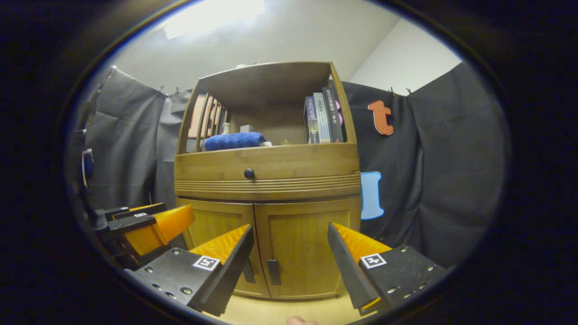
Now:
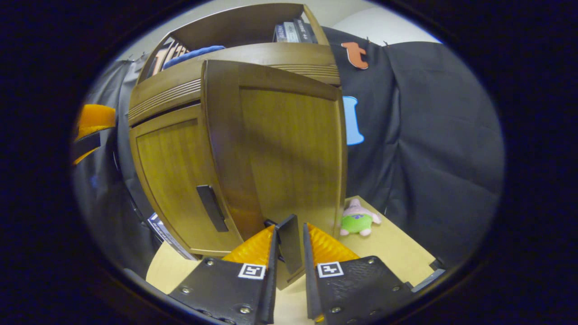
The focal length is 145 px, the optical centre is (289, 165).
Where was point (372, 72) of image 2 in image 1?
[397, 136]
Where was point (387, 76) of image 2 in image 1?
[411, 137]
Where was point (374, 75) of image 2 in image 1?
[399, 139]
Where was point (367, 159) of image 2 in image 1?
[387, 227]
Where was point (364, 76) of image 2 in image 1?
[389, 143]
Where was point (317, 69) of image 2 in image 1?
[342, 179]
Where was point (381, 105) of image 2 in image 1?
[404, 173]
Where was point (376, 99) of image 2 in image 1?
[400, 167]
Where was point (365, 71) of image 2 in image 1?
[390, 137]
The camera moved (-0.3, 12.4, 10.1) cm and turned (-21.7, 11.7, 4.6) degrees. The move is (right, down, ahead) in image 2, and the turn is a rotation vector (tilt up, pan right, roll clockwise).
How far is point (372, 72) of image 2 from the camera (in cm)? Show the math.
Same point in image 1: (397, 136)
Lens distortion: too large to triangulate
Depth by eye ≈ 60.9 cm
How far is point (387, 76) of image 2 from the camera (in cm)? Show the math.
Same point in image 1: (411, 137)
Lens distortion: too large to triangulate
Depth by eye ≈ 60.7 cm
